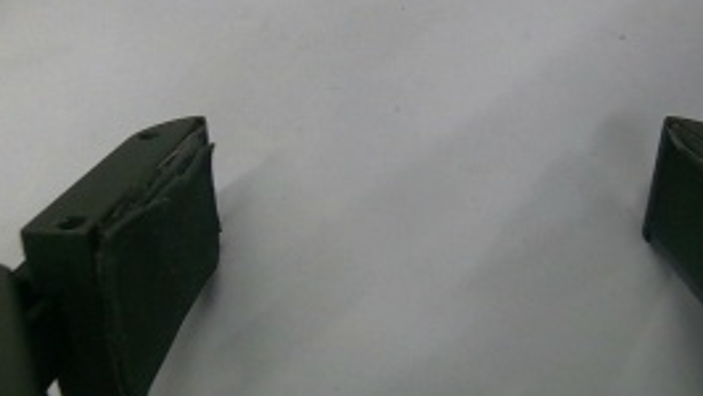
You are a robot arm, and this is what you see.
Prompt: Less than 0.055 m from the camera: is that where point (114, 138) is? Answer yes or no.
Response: no

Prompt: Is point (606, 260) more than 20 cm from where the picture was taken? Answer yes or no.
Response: no

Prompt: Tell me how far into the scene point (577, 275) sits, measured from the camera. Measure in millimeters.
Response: 99 mm

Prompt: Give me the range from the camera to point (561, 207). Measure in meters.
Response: 0.104 m

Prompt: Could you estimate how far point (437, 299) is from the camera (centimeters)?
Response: 9.9 cm

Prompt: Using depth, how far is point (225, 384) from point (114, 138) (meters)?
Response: 0.053 m

